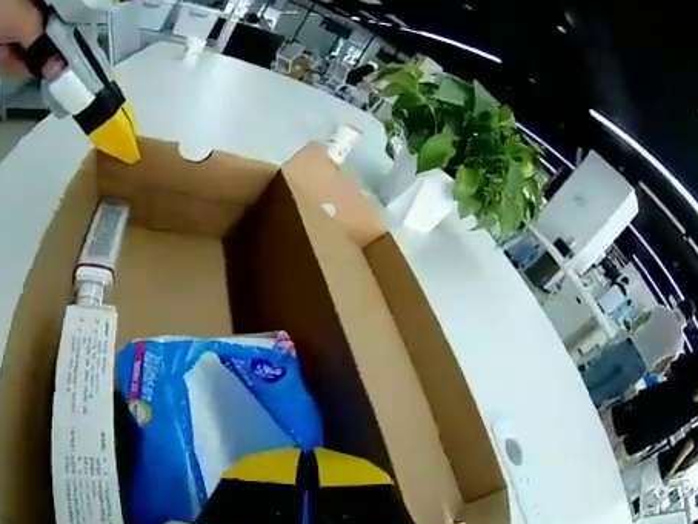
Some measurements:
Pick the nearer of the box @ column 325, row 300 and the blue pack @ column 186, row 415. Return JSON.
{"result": "blue pack"}
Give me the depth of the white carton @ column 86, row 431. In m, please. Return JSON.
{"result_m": 0.079}
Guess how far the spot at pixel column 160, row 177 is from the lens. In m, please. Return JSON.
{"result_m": 0.223}
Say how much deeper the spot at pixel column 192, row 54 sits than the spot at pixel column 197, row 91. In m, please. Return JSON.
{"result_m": 0.216}
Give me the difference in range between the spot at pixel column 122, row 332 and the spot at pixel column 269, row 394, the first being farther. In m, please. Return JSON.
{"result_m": 0.034}
